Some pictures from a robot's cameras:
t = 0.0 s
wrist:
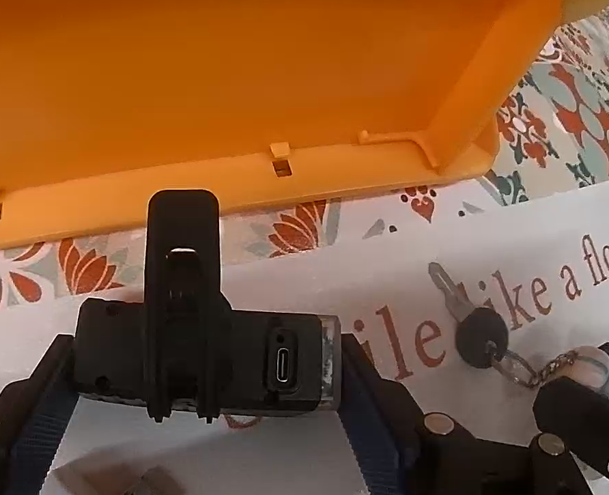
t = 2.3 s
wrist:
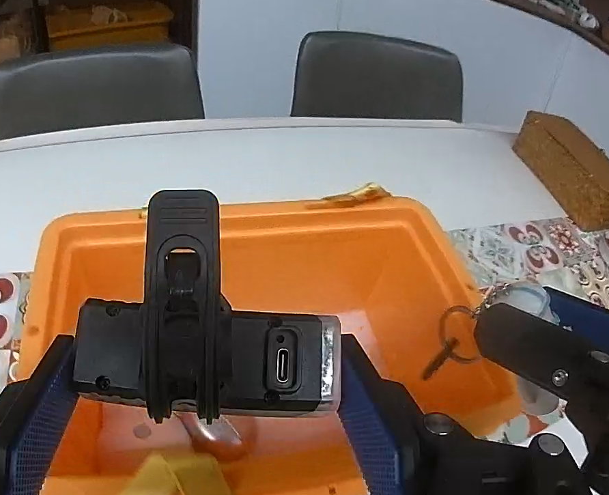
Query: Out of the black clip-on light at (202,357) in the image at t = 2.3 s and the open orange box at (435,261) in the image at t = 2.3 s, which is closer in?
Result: black clip-on light
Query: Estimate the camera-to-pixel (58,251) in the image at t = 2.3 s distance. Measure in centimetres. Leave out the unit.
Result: 23.9
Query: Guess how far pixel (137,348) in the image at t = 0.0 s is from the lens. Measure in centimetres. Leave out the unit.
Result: 9.7
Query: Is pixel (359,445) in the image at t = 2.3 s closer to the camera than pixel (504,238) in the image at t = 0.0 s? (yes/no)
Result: yes
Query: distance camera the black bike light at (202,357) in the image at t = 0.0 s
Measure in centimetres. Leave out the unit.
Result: 8.5
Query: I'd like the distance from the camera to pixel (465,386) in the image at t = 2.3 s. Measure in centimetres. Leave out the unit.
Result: 27.2
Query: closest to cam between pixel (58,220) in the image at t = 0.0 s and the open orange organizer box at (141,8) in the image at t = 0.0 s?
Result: open orange organizer box at (141,8) in the image at t = 0.0 s
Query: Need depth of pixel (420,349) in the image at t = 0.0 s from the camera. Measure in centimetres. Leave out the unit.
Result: 14.1
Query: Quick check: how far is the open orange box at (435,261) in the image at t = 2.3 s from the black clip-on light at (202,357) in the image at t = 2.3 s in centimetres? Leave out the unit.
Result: 25.8
